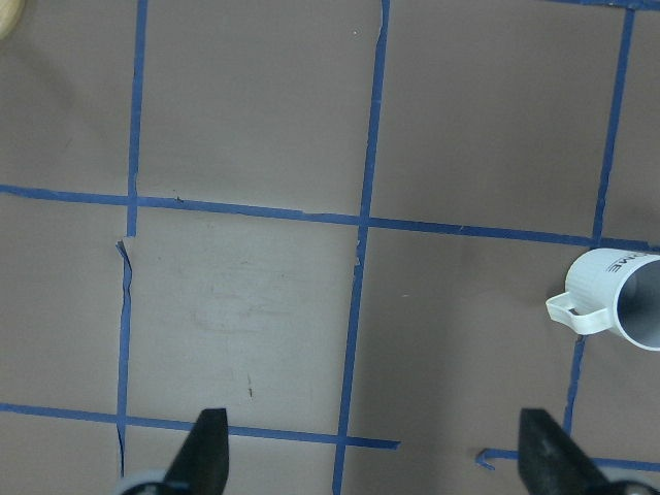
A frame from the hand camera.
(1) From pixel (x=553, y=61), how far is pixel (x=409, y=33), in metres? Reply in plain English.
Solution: Around 0.147m, point to point.
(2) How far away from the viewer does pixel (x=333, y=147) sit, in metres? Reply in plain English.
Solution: I'd estimate 0.492m.
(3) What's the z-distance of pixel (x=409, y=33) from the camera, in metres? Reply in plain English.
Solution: Maybe 0.480m.
